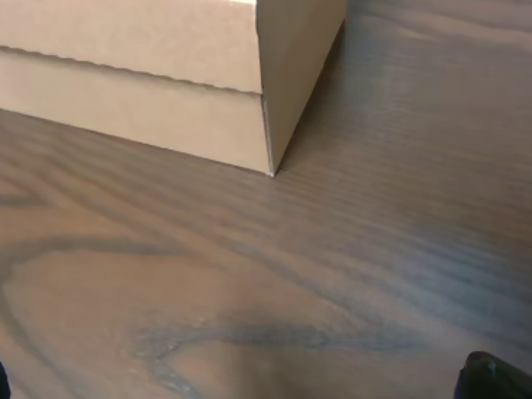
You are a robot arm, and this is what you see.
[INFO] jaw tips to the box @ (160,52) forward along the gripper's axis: 122 millimetres
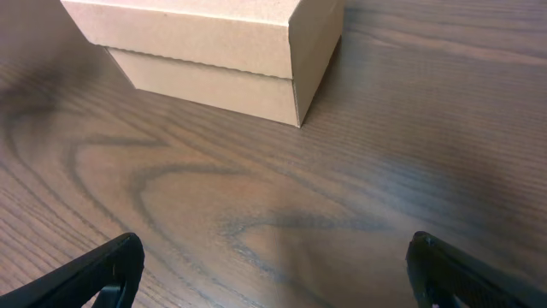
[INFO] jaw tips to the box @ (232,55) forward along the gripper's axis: 122 millimetres
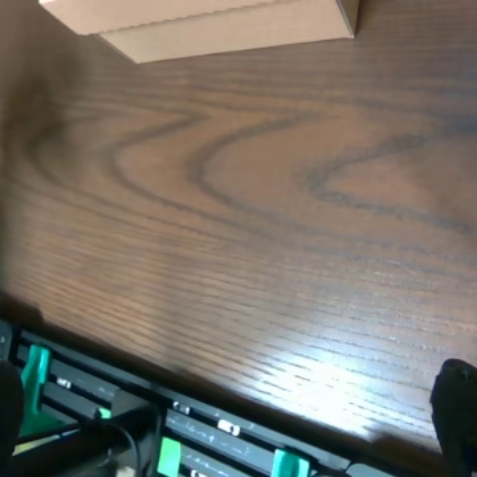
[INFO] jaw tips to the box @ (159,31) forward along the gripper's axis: 270 millimetres
